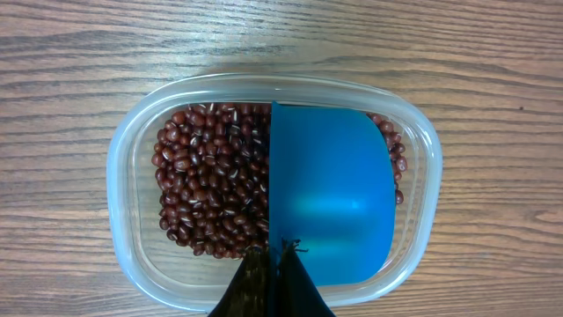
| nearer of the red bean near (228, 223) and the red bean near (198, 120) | The red bean near (198, 120). |
